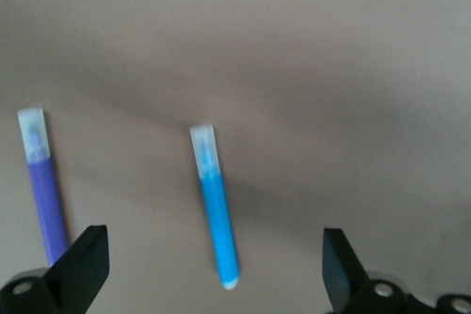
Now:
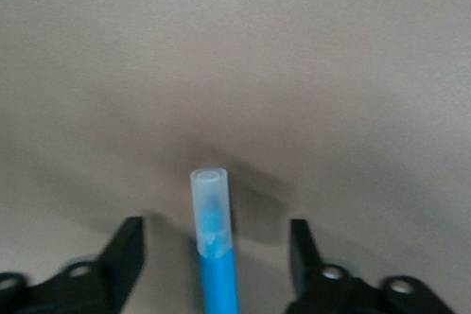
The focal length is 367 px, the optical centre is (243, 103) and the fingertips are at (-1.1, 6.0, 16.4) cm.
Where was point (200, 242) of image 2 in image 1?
[199, 170]
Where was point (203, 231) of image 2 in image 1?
[201, 163]
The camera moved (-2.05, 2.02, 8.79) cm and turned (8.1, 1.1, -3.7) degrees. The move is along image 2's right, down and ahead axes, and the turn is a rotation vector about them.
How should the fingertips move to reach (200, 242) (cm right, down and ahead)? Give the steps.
Match in image 1: (199, 170)
Lens distortion: small
With the camera's turn undone = (199, 170) rotated by (-8.1, -1.1, 3.7) degrees = (184, 222)
Shift in y = 222 - 242 = -20 px
Pixels from centre = 222 - 103 = 119 px
Depth = (focal length * move down - pixels from centre * move ahead) / shift = (367 * 2.02 - 119 * 8.79) / (-20) = (741.34 - 1046.01) / (-20) = -304.67 / (-20) = 15.2 cm
Right of the camera = (x - centre x) * depth / focal length = (200 - 243) * 15.2 / 367 = -1.8 cm
Down from the camera = (y - centre y) * depth / focal length = (242 - 103) * 15.2 / 367 = 5.8 cm
Offset = (right, down, depth) - fingertips = (-1.8, 5.8, 15.2) - (-1.1, 6.0, 16.4) = (-0.7, -0.2, -1.2) cm
Would closing now pinch that exact spot? yes
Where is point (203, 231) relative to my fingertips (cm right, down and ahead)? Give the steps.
Match in image 1: (201, 163)
Lens distortion: small
With the camera's turn undone = (201, 163) rotated by (-8.1, -1.1, 3.7) degrees = (187, 215)
Shift in x = 187 - 203 = -16 px
Pixels from centre = 187 - 243 = -56 px
Depth = (focal length * move right - pixels from centre * move ahead) / shift = (367 * (-2.05) - (-56) * 8.79) / (-16) = (-752.35 - (-492.24)) / (-16) = -260.11 / (-16) = 16.3 cm
Right of the camera = (x - centre x) * depth / focal length = (203 - 243) * 16.3 / 367 = -1.8 cm
Down from the camera = (y - centre y) * depth / focal length = (231 - 103) * 16.3 / 367 = 5.7 cm
Offset = (right, down, depth) - fingertips = (-1.8, 5.7, 16.3) - (-1.1, 6.0, 16.4) = (-0.7, -0.3, -0.1) cm
Would closing now pinch that exact spot? yes
